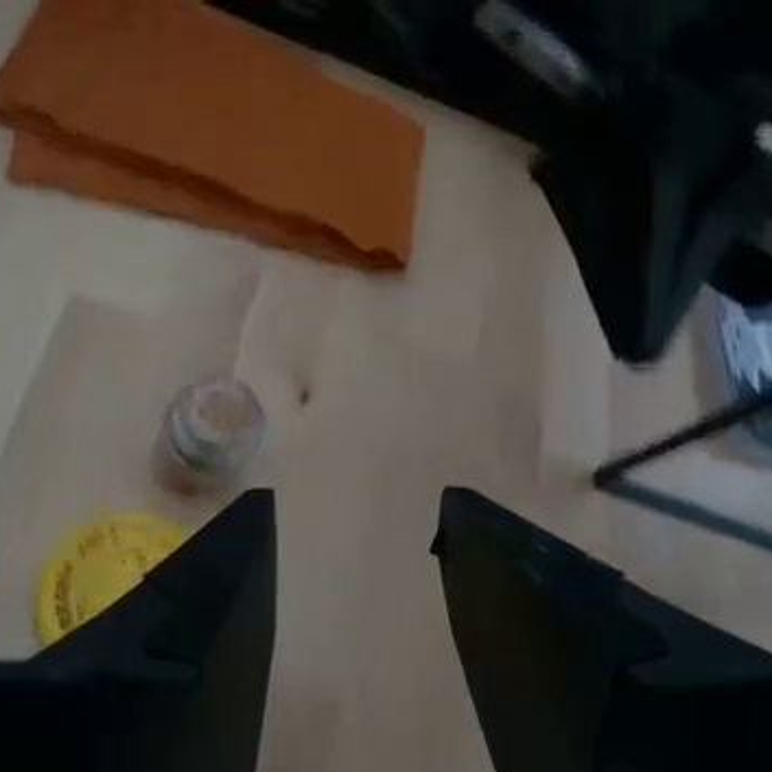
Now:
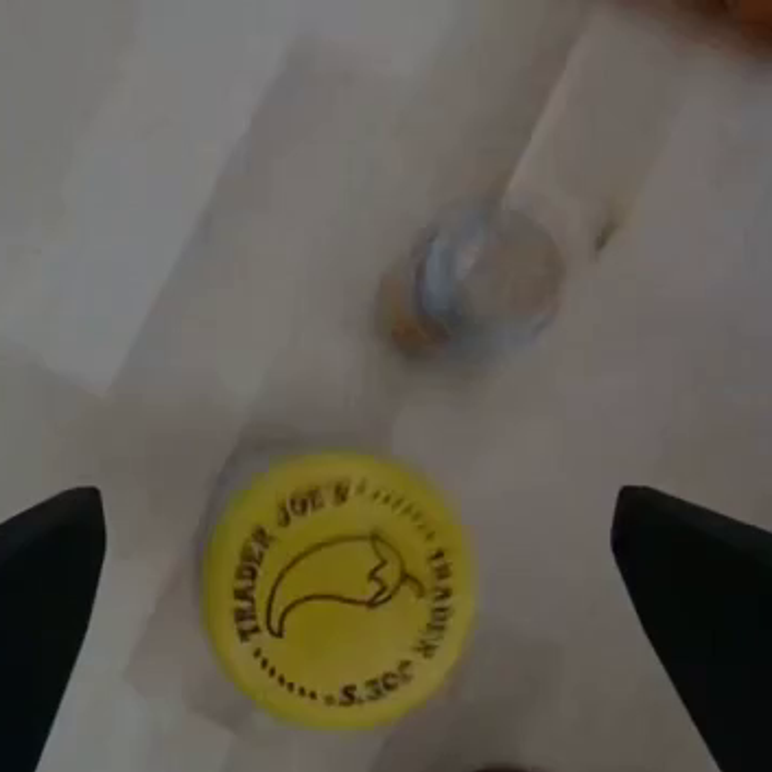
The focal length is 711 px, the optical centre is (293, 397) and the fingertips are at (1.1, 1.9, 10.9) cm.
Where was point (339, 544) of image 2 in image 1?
[115, 558]
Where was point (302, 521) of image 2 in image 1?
[93, 551]
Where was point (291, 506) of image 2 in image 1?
[86, 543]
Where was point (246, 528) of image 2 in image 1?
[59, 566]
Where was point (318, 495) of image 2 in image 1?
[100, 533]
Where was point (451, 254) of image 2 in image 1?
[184, 407]
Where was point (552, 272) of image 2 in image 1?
[250, 408]
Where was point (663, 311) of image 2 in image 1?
[353, 437]
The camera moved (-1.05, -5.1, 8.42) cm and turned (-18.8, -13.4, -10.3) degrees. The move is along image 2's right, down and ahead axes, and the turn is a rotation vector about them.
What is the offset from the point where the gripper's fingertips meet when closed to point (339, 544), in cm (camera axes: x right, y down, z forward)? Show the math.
Match in image 1: (115, 558)
Lens distortion: small
Without the rotation = (115, 558) rotated by (18.8, 13.4, 10.3) degrees = (283, 302)
Parallax in y = 302 - 544 = -242 px
Pixels from centre = 302 - 397 = -95 px
Depth = (focal length * move down - pixels from centre * move ahead) / parallax = (711 * (-5.1) - (-95) * 8.42) / (-242) = (-3626.1 - (-799.9)) / (-242) = -2826.2 / (-242) = 11.7 cm
Right of the camera = (x - centre x) * depth / focal length = (339 - 293) * 11.7 / 711 = 0.8 cm
Down from the camera = (y - centre y) * depth / focal length = (544 - 397) * 11.7 / 711 = 2.4 cm
From the fingertips = (right, down, depth) - fingertips = (0.8, 2.4, 11.7) - (1.1, 1.9, 10.9) = (-0.3, 0.5, 0.8) cm
Would the fingertips close on that exact spot? maybe
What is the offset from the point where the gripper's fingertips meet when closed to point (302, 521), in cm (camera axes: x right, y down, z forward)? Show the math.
Match in image 1: (93, 551)
Lens distortion: small
Without the rotation = (93, 551) rotated by (18.8, 13.4, 10.3) degrees = (264, 292)
Parallax in y = 292 - 521 = -229 px
Pixels from centre = 292 - 397 = -105 px
Depth = (focal length * move down - pixels from centre * move ahead) / parallax = (711 * (-5.1) - (-105) * 8.42) / (-229) = (-3626.1 - (-884.1)) / (-229) = -2742 / (-229) = 12.0 cm
Right of the camera = (x - centre x) * depth / focal length = (302 - 293) * 12.0 / 711 = 0.2 cm
Down from the camera = (y - centre y) * depth / focal length = (521 - 397) * 12.0 / 711 = 2.1 cm
From the fingertips = (right, down, depth) - fingertips = (0.2, 2.1, 12.0) - (1.1, 1.9, 10.9) = (-0.9, 0.2, 1.1) cm
Would the fingertips close on that exact spot? maybe
